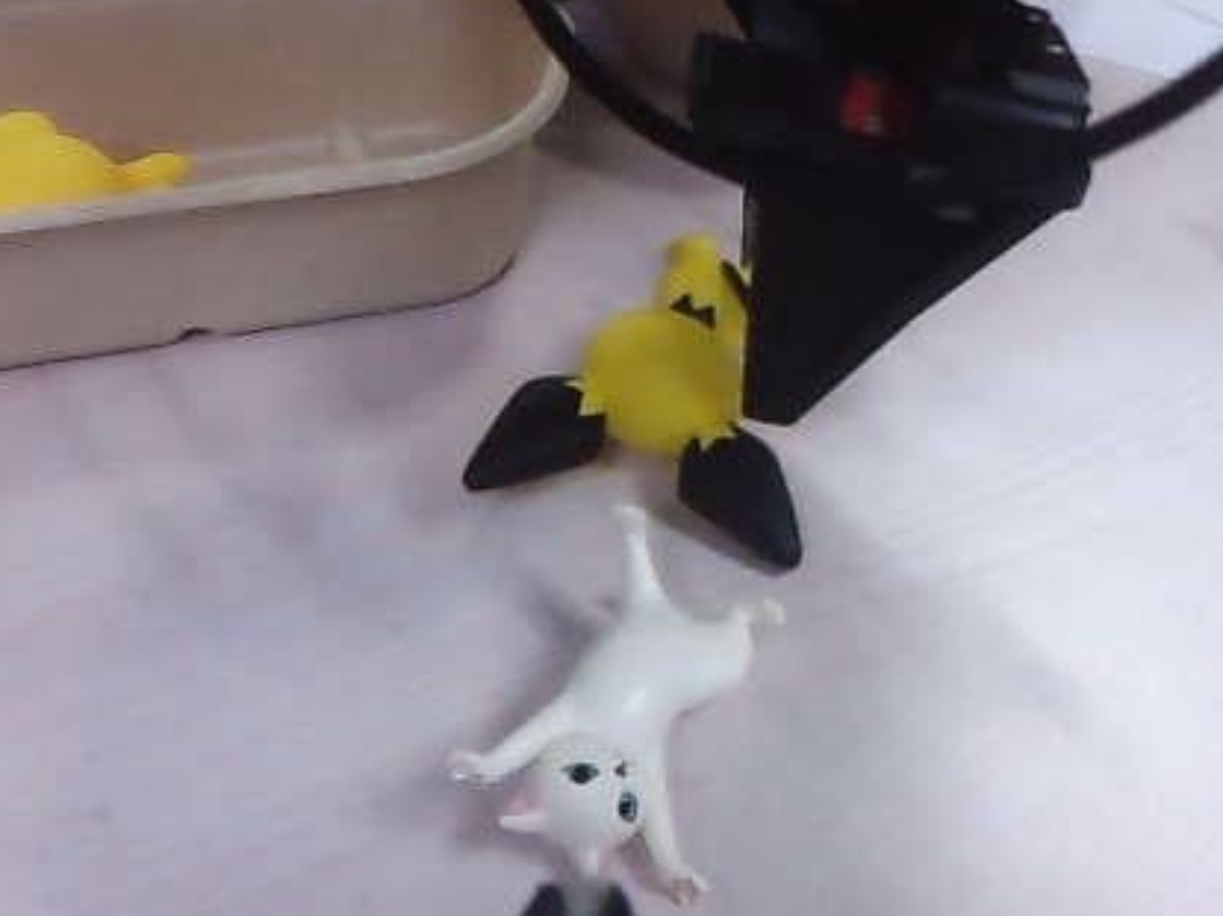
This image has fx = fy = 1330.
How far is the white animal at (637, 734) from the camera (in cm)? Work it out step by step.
Actual size ≈ 4.8 cm
Opposite edges: (563, 845), (714, 620)
Size in the image = √((714 - 563)² + (845 - 620)²) = 271 px
Distance from the camera = focal length · actual size / size in the image = 1330 · 4.8 / 271 = 23.6 cm
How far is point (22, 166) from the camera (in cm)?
28.8
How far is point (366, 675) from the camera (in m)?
0.236
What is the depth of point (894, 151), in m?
0.179
